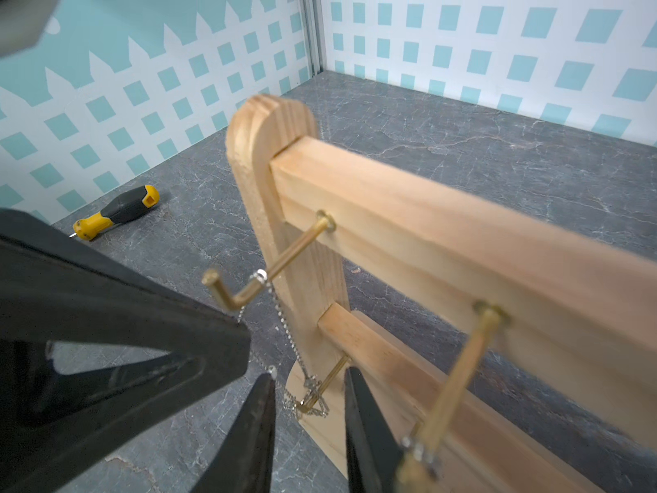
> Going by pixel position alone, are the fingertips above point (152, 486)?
yes
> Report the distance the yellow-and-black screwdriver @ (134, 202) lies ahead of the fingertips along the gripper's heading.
28.3 centimetres
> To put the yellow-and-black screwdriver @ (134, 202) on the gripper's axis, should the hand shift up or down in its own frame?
down
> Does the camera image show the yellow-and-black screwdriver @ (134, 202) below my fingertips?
no
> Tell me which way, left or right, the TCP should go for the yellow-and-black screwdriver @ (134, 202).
left
